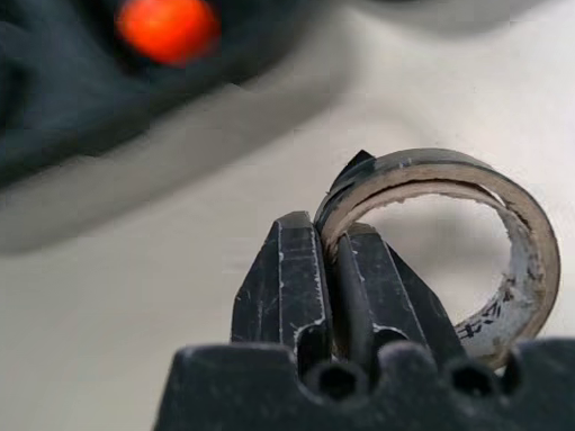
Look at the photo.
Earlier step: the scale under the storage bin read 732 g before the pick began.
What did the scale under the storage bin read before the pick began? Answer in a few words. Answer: 732 g
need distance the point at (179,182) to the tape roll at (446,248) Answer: 73 mm
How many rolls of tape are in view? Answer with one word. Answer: One
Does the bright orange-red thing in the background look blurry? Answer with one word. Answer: Yes
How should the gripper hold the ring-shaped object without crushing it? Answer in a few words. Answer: Pinch one side of its wall gently.
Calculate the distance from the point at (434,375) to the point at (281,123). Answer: 89 mm
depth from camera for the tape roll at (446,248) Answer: 114 mm
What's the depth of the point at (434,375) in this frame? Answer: 57 mm
